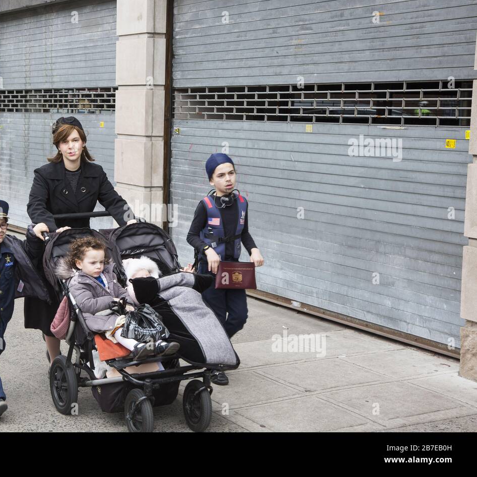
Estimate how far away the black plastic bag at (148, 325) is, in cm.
475.0
